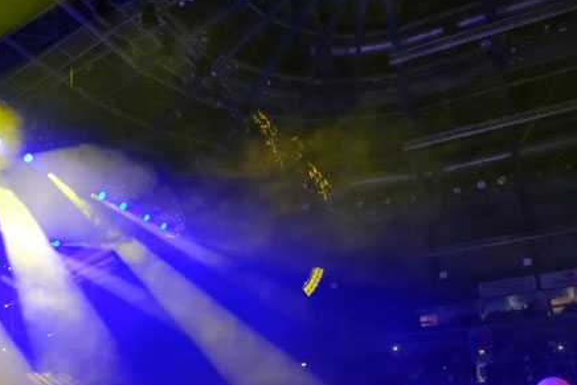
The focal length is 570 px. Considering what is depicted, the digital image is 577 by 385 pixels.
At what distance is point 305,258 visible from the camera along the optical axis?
17355 mm

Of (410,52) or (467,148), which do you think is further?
(467,148)

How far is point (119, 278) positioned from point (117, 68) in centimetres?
865

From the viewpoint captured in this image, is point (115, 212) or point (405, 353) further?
point (405, 353)

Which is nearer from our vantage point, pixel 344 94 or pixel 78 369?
pixel 344 94

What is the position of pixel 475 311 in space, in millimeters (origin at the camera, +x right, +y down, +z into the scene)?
(5806, 3768, 17372)

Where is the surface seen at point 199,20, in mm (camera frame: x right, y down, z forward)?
(-1454, -2655, 9757)

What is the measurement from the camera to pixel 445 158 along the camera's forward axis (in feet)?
49.2

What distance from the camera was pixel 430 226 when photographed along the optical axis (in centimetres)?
1737

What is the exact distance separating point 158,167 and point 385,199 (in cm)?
727

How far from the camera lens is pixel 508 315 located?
1650cm

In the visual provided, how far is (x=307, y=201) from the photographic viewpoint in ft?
48.8

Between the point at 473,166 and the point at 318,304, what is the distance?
6.33 meters

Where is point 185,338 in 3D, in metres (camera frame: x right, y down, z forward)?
(-3.29, 4.68, 17.46)

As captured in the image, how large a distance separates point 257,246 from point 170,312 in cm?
367

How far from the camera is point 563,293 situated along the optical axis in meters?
16.8

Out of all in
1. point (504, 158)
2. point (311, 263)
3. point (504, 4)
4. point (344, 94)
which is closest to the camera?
point (504, 4)

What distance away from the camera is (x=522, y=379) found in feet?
51.5

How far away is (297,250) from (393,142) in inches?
186

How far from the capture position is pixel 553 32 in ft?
33.6

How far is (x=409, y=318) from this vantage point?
1751 centimetres

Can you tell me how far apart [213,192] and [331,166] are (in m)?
3.20

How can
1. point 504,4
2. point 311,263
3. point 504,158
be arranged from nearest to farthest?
1. point 504,4
2. point 504,158
3. point 311,263
